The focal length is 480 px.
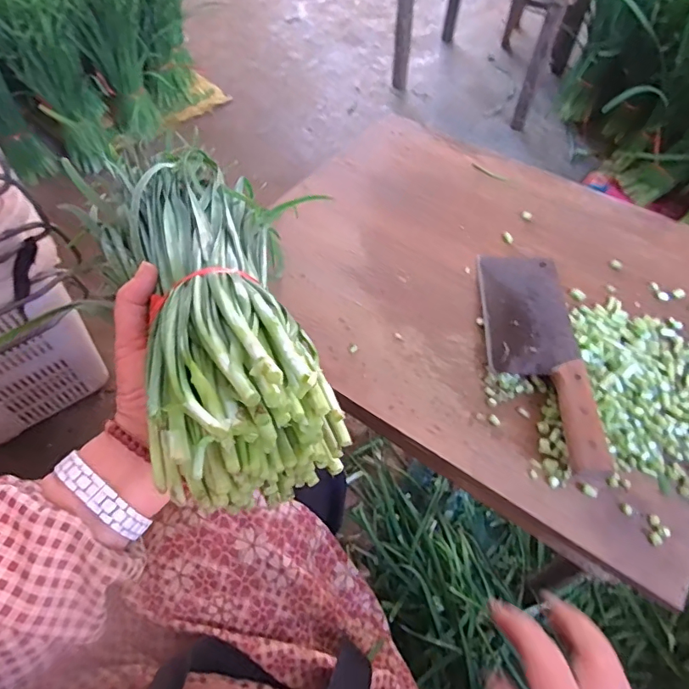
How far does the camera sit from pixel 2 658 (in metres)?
0.250

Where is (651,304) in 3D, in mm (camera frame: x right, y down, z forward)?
(351, -46, 555)

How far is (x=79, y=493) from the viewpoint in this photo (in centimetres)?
27.1

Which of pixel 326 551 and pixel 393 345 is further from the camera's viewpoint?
pixel 393 345

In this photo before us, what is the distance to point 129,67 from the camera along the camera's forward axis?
1.195 meters

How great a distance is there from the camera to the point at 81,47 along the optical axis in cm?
108.0

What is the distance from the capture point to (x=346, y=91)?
146.7 cm

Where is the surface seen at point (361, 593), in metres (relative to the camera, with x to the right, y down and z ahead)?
(0.016, 0.247, 0.480)

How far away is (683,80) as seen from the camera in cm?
106.8

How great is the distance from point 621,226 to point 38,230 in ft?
2.439

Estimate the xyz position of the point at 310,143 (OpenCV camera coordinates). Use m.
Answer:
(-0.094, -0.551, 1.329)

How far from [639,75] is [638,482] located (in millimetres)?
1144

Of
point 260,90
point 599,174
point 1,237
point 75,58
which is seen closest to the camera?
point 1,237

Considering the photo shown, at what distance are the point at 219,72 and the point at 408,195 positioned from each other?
113.9 centimetres

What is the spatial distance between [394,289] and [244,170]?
86.9 cm

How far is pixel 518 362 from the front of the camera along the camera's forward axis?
502mm

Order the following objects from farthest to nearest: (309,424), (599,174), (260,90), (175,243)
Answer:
(260,90), (599,174), (175,243), (309,424)

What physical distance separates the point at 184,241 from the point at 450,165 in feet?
1.641

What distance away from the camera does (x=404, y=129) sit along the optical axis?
29.09 inches

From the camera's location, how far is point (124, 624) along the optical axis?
36.0 cm

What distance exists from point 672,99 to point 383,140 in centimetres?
81.8

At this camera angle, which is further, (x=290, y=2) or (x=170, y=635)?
(x=290, y=2)

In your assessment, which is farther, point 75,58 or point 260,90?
point 260,90
